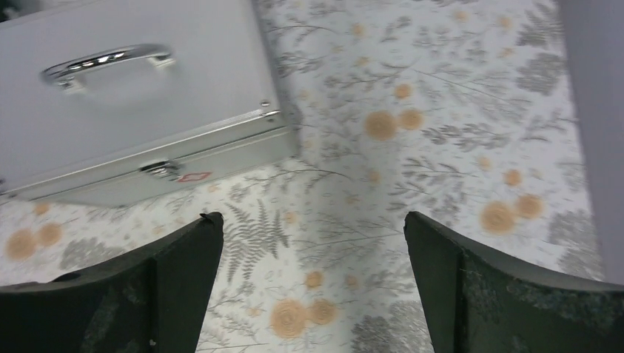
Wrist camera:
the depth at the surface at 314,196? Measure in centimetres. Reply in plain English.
Approximately 40 centimetres.
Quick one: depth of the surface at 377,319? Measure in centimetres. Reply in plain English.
It's roughly 38 centimetres from the lens.
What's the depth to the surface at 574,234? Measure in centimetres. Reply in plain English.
Approximately 37 centimetres.
